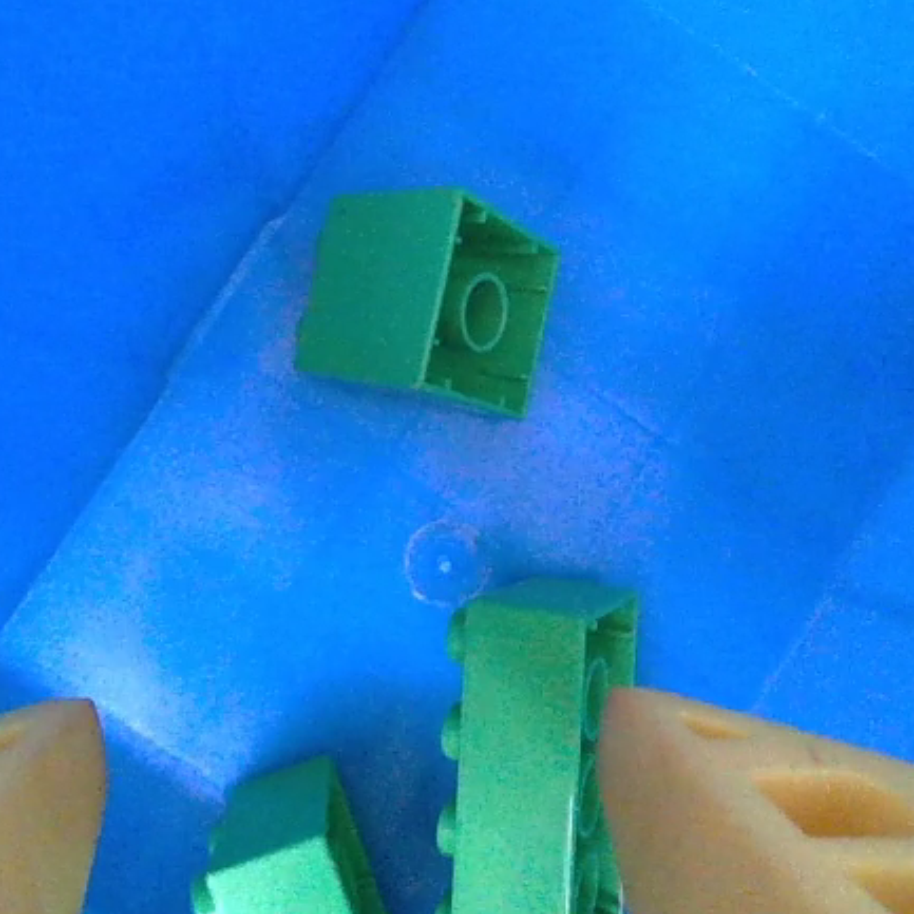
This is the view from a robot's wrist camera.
Should I advise someone starting from the green studded plastic brick @ column 288, row 860 to search to the right in the image for the green lego @ column 507, row 803?

Yes.

If the image were rotated 90 degrees clockwise, would the green lego @ column 507, row 803 be above or below the green studded plastic brick @ column 288, row 860?

Below.

Going by the picture, should the bright blue rectangular plastic bin @ column 748, row 378 be shifted right or left to make it less off-centre?

Left.

